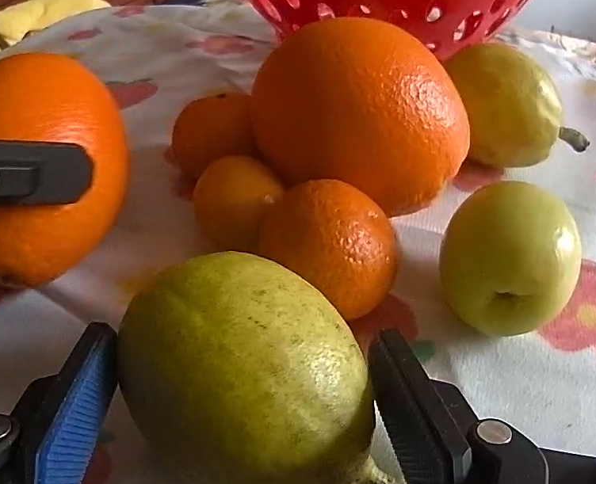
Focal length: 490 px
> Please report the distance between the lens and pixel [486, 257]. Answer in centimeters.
The depth is 13.9 centimeters.
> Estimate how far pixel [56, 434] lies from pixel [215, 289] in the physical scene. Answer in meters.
0.044 meters
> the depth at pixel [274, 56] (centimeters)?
Maybe 17.6 centimeters.
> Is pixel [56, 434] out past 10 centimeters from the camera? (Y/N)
N.
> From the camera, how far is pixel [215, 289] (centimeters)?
Roughly 10.0 centimeters.
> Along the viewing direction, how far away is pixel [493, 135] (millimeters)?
Close to 208 millimeters.
